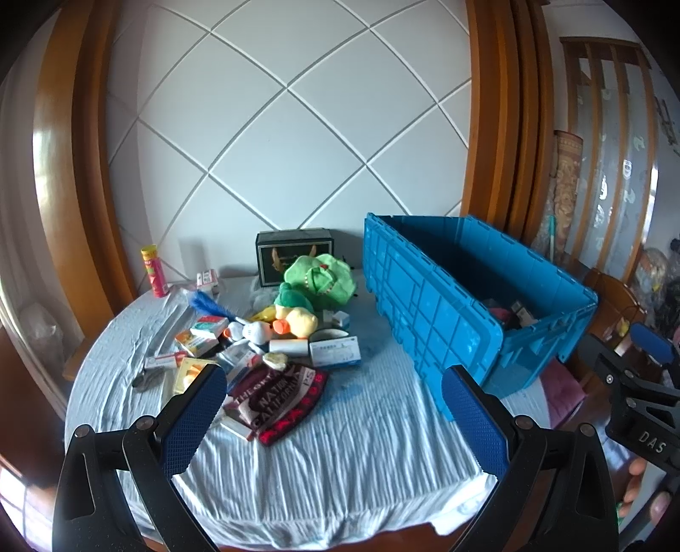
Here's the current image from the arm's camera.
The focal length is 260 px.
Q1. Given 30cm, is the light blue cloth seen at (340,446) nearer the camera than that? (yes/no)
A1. No

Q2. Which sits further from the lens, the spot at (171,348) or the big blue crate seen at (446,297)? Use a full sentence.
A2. As for the big blue crate seen at (446,297) and the spot at (171,348), the farther away is the spot at (171,348).

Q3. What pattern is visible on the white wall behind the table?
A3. The wall has a diamond pattern formed by crossing diagonal lines.

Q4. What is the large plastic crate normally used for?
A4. It is normally used for storing and transporting items.

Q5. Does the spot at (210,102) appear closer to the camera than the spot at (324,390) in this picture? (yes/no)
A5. No

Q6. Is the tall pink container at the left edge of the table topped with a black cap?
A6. No, the cap on the tall pink container is yellow.

